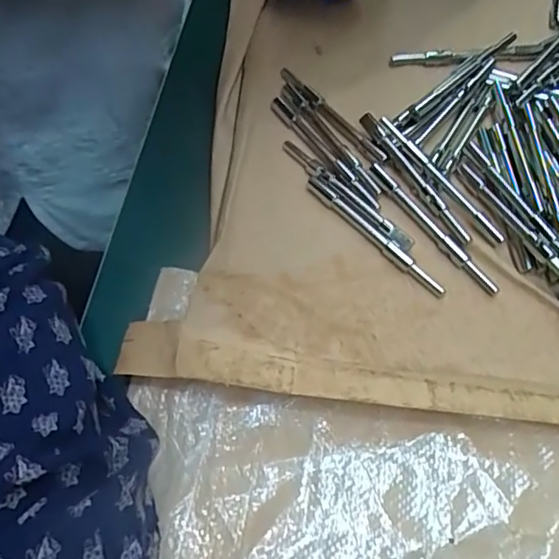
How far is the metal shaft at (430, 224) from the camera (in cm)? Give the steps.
Edges: (370, 166), (495, 294)
True size ≈ 11.2 cm
Apparent size = sqrt((495 - 370)^2 + (294 - 166)^2) = 179 px
Focal length ≈ 570 px
Depth = focal length * true size / apparent size = 570 * 11.2 / 179 = 35.7 cm
